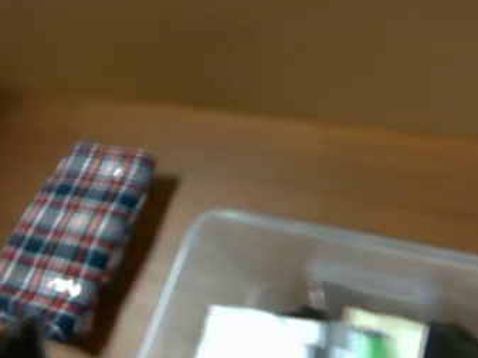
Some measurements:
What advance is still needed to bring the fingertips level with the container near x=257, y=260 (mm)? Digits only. 268
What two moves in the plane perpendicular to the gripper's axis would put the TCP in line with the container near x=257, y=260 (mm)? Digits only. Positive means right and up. 9, -170
